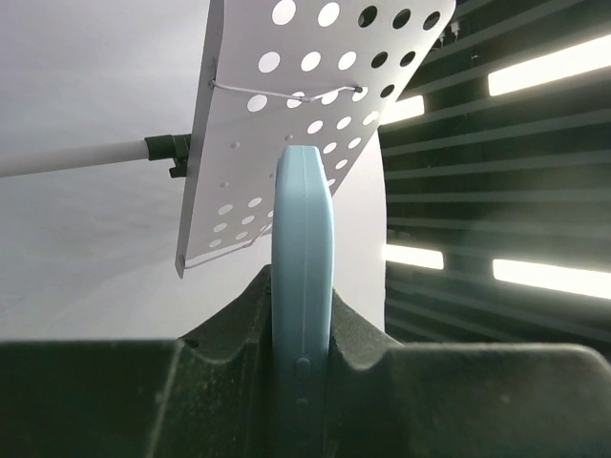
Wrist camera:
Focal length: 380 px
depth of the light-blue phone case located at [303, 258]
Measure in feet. 0.3 ft
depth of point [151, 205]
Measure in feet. 2.1 ft
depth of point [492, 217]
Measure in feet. 8.3 ft
